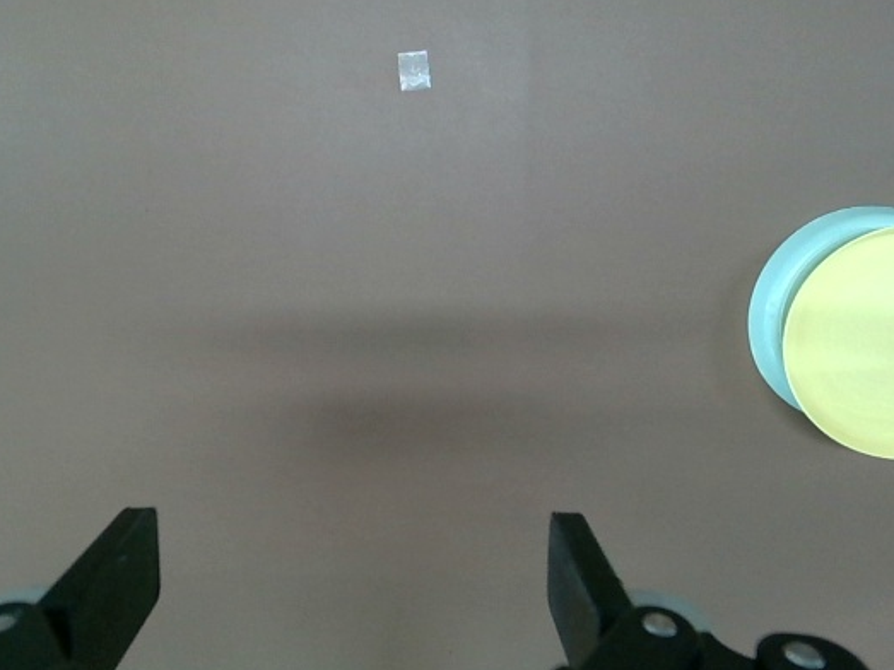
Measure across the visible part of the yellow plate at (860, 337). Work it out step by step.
Actual size ≈ 17.7 cm
Edge pixels: (860, 238), (860, 450)
Size in the image = 450 − 238 = 212 px
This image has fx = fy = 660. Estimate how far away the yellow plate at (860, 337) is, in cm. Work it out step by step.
Distance from the camera = focal length × actual size ÷ size in the image = 660 × 17.7 ÷ 212 = 55.1 cm
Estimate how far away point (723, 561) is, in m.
0.581
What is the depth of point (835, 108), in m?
0.514
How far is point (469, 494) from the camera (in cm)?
58.2
